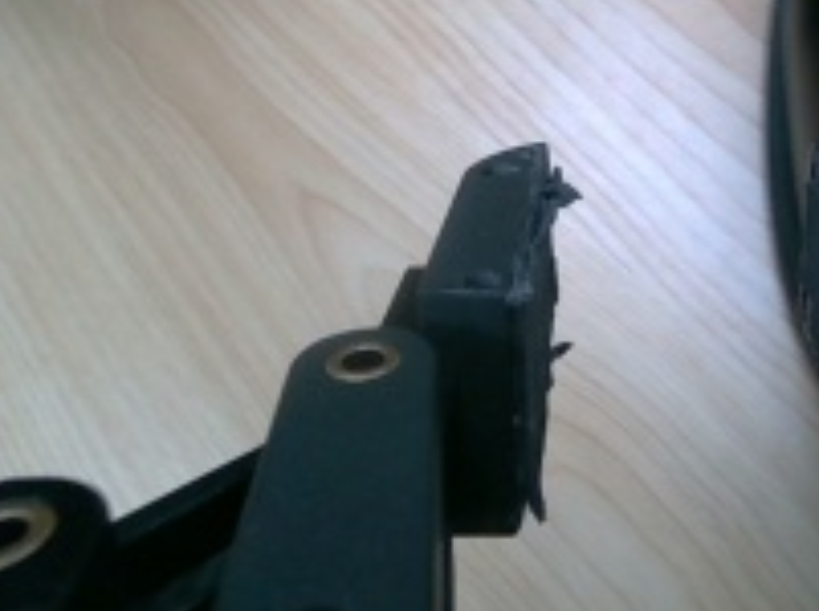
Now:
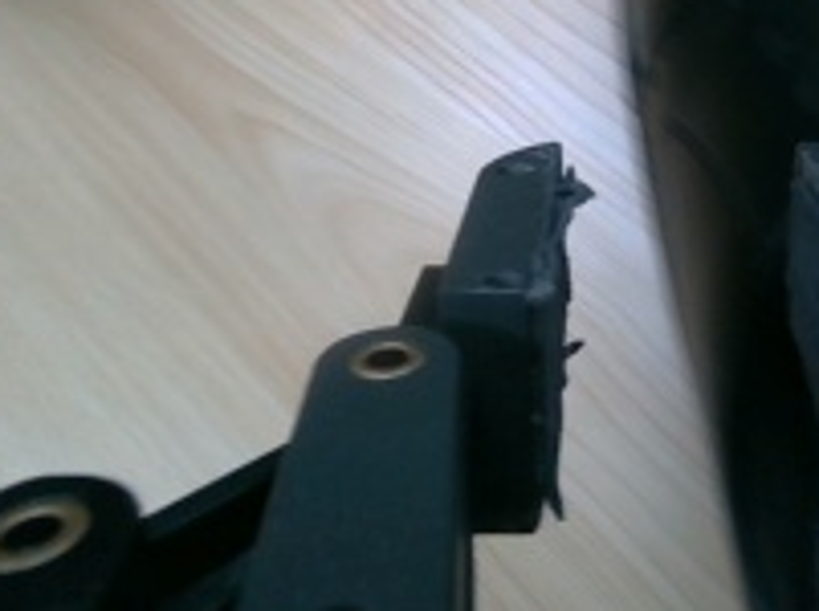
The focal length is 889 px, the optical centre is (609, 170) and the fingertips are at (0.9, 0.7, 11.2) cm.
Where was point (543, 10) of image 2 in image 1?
[663, 93]
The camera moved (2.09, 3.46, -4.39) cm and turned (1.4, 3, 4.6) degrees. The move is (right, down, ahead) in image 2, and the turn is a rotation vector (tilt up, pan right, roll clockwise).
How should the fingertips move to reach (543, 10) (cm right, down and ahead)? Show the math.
In image 1: (663, 93)
Lens distortion: small
Corrected for the turn = (663, 93) rotated by (-1.4, -3, -4.6) degrees = (611, 113)
Shift in y = 113 - 10 = 103 px
Pixels from centre = 113 - 170 = -57 px
Depth = (focal length × move down - pixels from centre × move ahead) / shift = (889 × 3.46 - (-57) × (-4.39)) / 103 = (3075.94 - 250.23) / 103 = 2825.71 / 103 = 27.4 cm
Right of the camera = (x - centre x) × depth / focal length = (543 - 609) × 27.4 / 889 = -2.0 cm
Down from the camera = (y - centre y) × depth / focal length = (10 - 170) × 27.4 / 889 = -4.9 cm
Offset = (right, down, depth) - fingertips = (-2.0, -4.9, 27.4) - (0.9, 0.7, 11.2) = (-2.9, -5.6, 16.2) cm
If I closed now, would that point be between the fingertips? no
